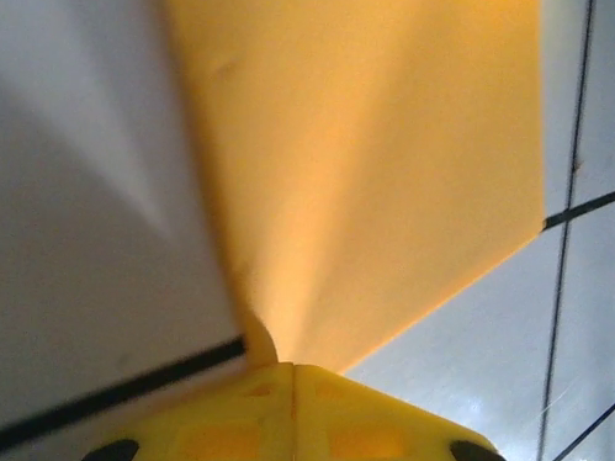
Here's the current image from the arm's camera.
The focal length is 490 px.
the point at [146, 417] distance from viewpoint (centimetres): 7.8
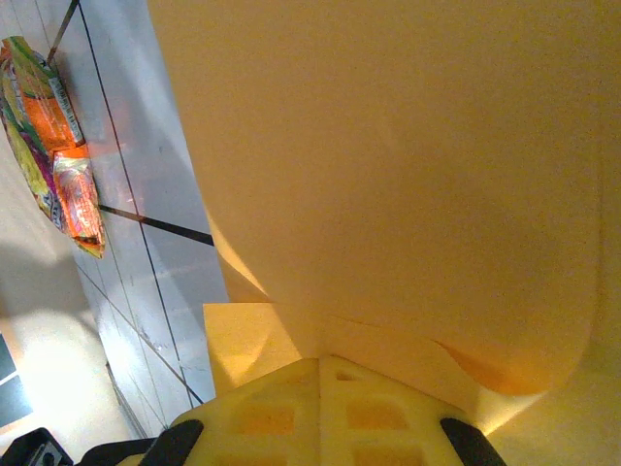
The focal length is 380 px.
the point at [159, 339] distance from viewpoint (centimetres): 23.9
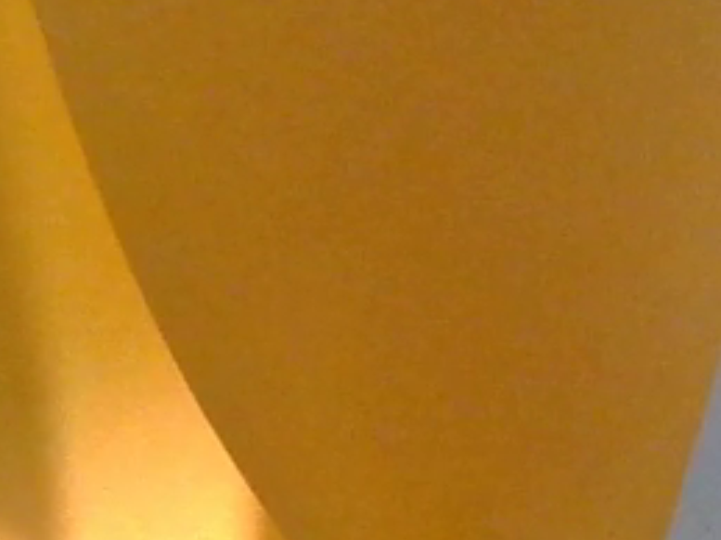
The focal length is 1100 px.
the point at [62, 84] distance from viewpoint (centimetres): 11.7
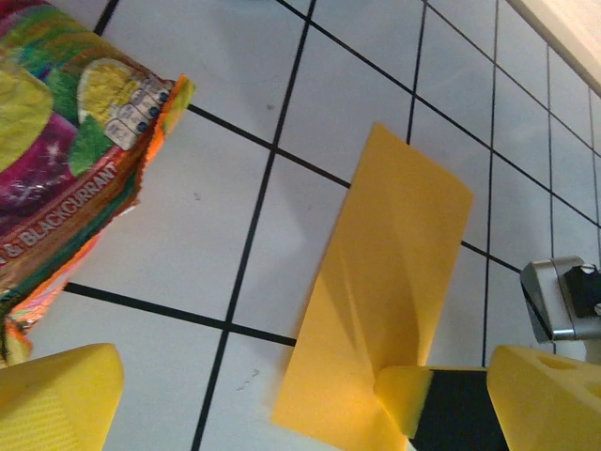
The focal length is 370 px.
the point at [72, 428] distance from viewpoint (centimetres): 7.5
